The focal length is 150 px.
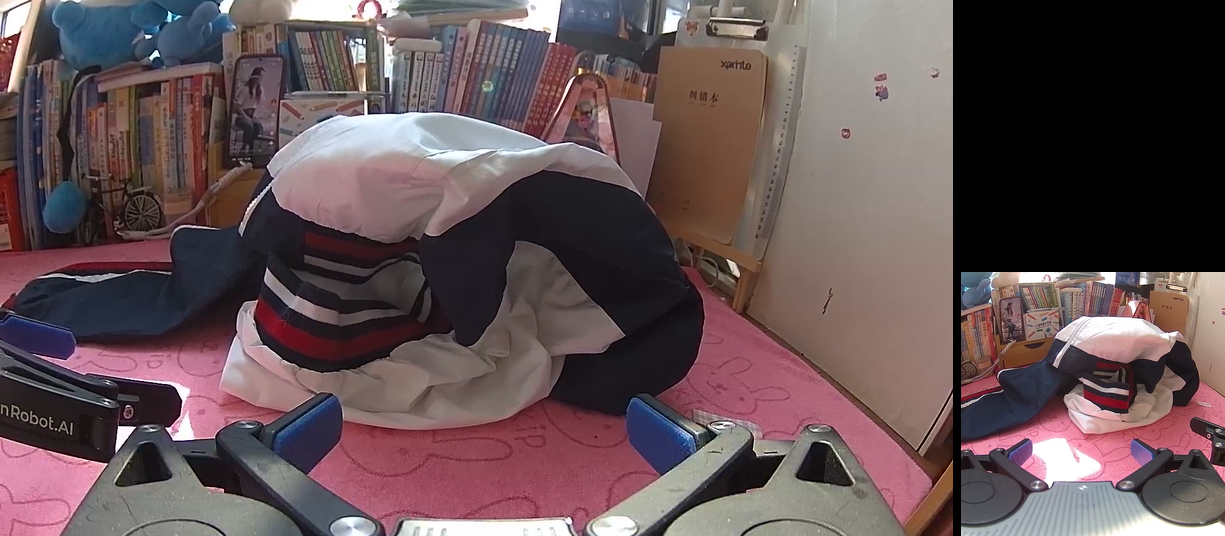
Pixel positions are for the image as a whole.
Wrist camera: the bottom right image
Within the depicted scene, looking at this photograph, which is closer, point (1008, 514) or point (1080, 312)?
point (1008, 514)

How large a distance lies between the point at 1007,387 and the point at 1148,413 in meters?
0.312

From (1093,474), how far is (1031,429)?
131mm

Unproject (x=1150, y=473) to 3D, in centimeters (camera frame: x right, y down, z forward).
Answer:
(2.9, 3.5, 6.7)

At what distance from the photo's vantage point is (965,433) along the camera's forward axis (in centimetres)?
19.0

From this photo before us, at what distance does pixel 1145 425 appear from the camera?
0.909 feet

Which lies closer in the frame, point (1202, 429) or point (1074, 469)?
point (1202, 429)

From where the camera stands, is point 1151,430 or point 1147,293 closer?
point 1151,430

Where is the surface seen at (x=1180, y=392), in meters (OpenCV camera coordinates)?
(0.222, -0.028, 0.335)

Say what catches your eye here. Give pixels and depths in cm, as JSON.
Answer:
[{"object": "pink mat", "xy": [1046, 426], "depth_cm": 25.4}, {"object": "propped phone", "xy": [1010, 320], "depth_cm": 39.1}]

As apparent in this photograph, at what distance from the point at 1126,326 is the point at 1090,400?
0.138 meters

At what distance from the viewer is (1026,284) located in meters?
0.368

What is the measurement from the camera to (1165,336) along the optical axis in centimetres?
21.4

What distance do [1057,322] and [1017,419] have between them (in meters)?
0.378

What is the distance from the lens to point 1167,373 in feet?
1.112

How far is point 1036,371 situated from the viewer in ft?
0.952

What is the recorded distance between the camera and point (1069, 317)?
48.7 centimetres

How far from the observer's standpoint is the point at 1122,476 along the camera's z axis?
18.8 cm
